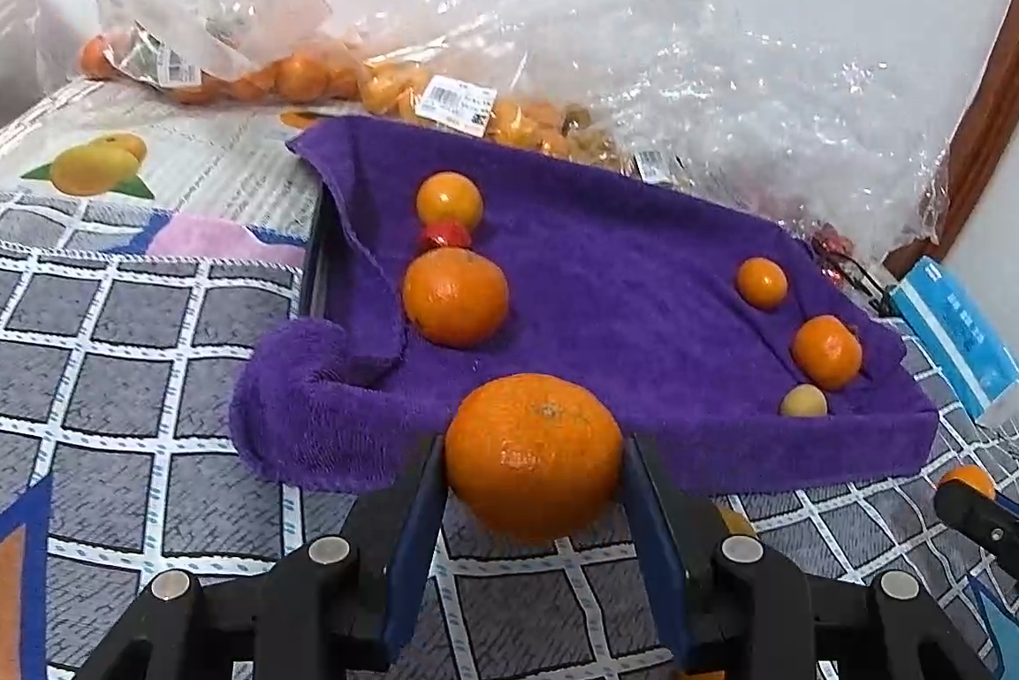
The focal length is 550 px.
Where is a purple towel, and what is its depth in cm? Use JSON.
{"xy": [631, 260], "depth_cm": 33.0}
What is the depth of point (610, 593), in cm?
15.4
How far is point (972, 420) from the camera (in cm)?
33.6
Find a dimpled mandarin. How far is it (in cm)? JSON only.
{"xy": [533, 454], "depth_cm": 10.5}
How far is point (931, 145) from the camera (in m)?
0.484
